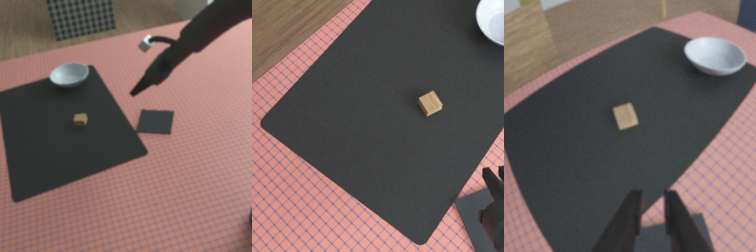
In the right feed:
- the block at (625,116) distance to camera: 29 centimeters
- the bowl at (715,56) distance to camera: 37 centimeters
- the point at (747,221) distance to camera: 18 centimeters
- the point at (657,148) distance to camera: 26 centimeters
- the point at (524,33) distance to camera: 132 centimeters
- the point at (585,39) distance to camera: 197 centimeters
